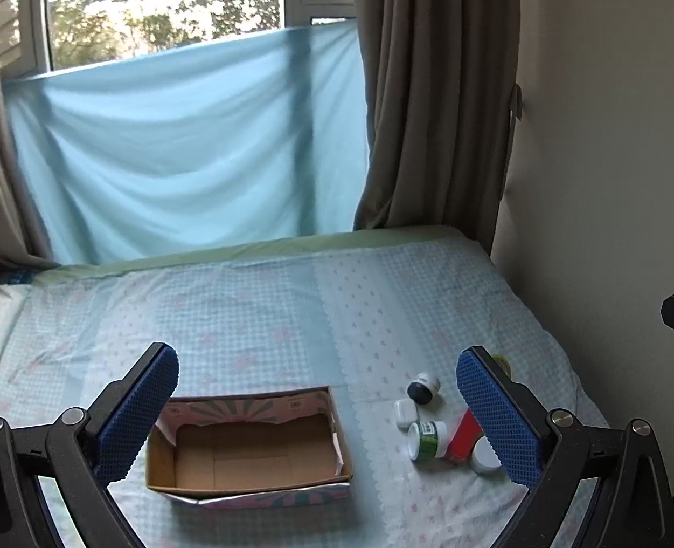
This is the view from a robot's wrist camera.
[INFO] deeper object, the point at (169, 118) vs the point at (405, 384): the point at (169, 118)
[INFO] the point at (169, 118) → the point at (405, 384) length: 1006 millimetres
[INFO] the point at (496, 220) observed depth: 1062 millimetres
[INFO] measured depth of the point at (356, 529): 422 millimetres
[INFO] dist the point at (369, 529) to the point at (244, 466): 243 millimetres
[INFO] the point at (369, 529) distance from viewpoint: 422 millimetres
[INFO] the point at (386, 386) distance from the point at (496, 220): 745 millimetres
